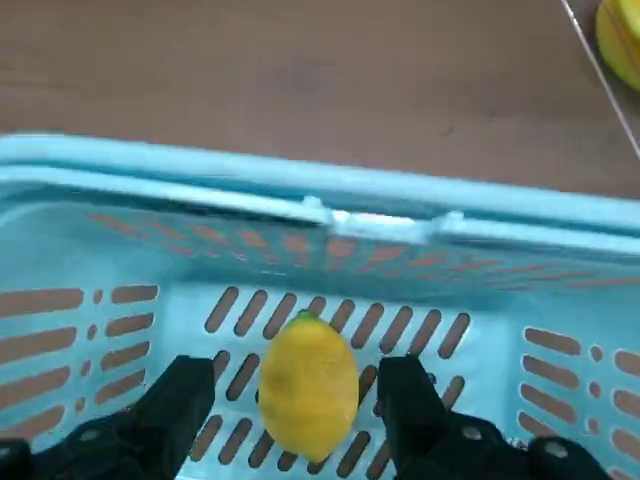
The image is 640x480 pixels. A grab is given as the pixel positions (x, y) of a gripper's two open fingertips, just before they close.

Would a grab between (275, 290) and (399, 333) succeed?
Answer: No

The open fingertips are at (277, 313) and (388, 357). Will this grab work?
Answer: No

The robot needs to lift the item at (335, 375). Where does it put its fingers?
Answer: [[244, 373], [373, 388]]

